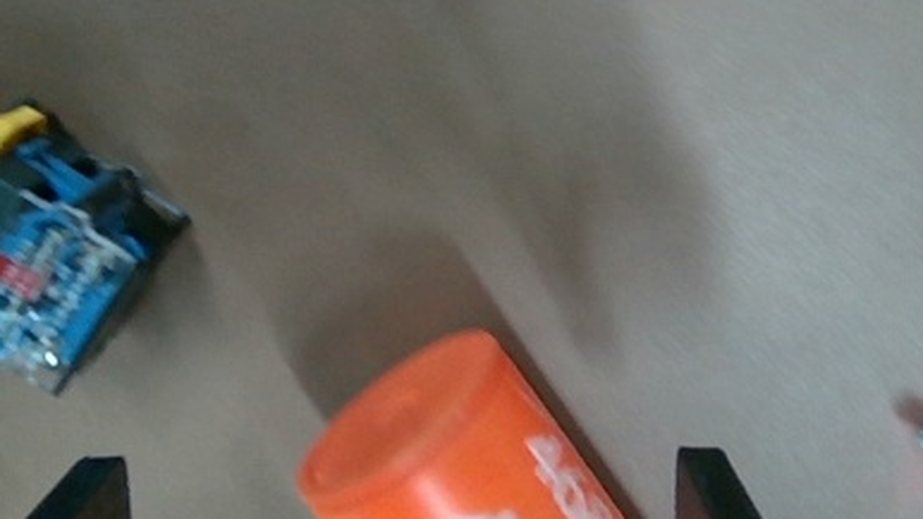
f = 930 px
Tell me the distance from the camera to the orange cylinder near (520, 517). I need it in centimeters. Round it.
I'd say 16 centimetres.
Would the gripper have to move left or right to meet the orange cylinder near (520, 517)?
Easy: right.
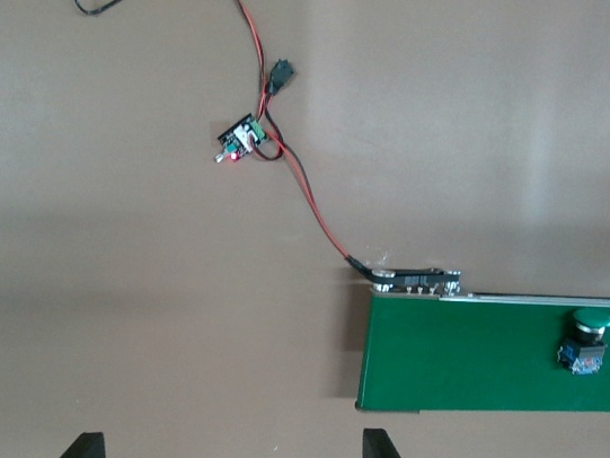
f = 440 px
Tell me the distance from the camera to the small circuit board near (240, 140). I need it in centimeters. Round it.
I'd say 51 centimetres.
